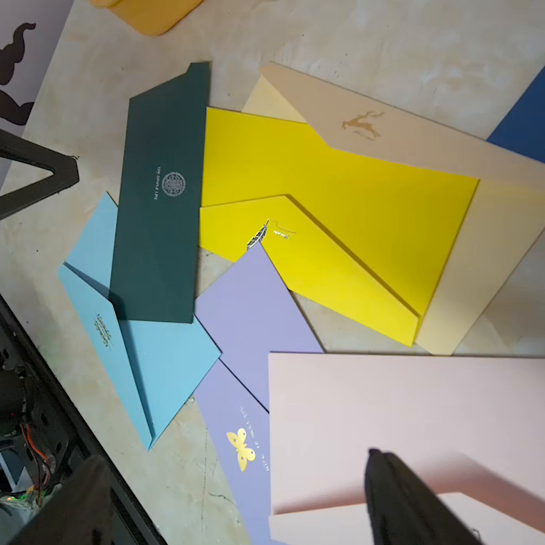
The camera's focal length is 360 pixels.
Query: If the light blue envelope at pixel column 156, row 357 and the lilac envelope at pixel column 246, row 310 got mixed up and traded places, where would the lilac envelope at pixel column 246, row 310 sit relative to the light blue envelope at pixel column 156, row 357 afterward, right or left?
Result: left
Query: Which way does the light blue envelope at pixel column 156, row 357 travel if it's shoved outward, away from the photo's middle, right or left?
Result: left
